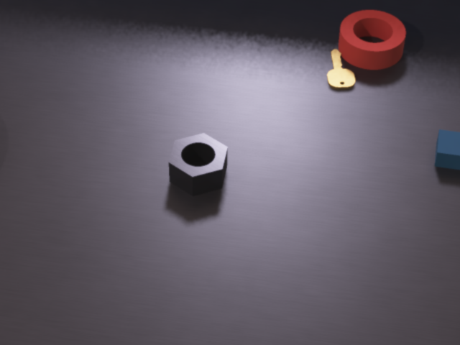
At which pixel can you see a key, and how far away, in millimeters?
(339, 74), 885 millimeters

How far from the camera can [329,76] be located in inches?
34.78

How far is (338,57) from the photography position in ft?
2.953

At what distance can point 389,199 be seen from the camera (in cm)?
79.7

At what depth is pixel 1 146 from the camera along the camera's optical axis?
0.829 m

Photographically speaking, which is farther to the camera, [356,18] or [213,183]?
[356,18]

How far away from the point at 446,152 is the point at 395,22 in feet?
0.476

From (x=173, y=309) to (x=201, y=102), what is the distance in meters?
0.199

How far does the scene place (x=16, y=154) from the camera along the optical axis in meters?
0.823

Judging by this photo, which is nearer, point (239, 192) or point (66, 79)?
point (239, 192)

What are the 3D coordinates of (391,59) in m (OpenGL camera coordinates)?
(0.128, 0.090, -0.892)

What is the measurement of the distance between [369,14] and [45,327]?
37.8cm

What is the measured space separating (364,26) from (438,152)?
0.505 ft

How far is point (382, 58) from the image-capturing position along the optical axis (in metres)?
0.887

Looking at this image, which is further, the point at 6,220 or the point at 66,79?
the point at 66,79

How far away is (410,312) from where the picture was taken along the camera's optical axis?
0.728 metres

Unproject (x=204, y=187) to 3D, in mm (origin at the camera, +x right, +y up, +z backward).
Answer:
(-18, -10, -794)

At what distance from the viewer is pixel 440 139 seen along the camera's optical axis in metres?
0.819
